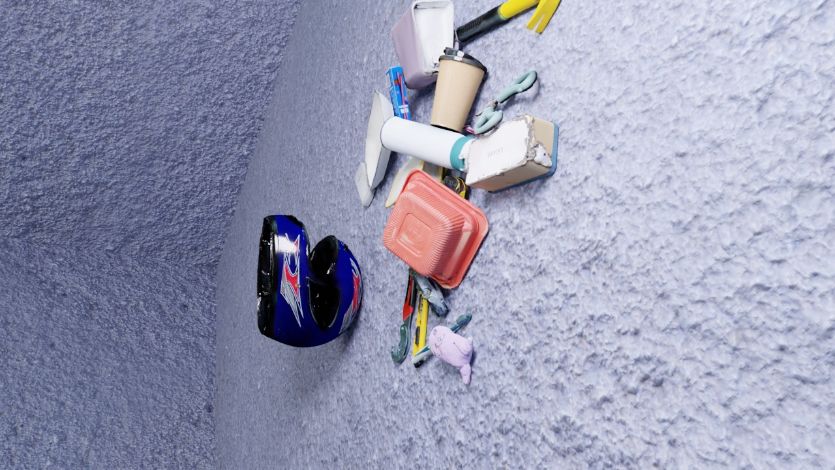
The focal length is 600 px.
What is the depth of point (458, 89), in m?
1.060
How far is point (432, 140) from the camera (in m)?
1.068
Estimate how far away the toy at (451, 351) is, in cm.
100.5
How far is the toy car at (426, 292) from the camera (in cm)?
110.7
